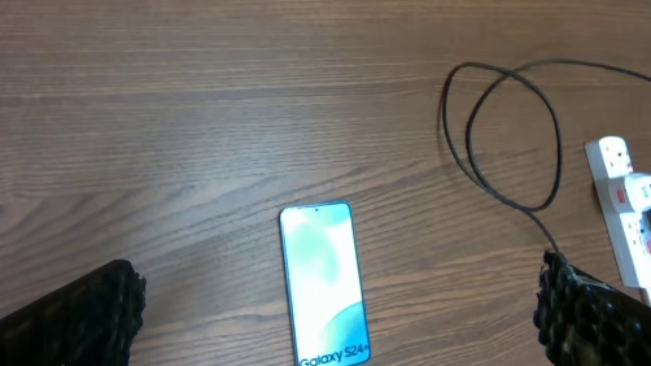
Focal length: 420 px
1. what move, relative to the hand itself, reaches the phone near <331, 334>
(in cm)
Shift 1.3cm to the left, 28.2cm down and 20.9cm forward.
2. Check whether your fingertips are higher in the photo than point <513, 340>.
Yes.
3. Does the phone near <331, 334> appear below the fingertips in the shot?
Yes.
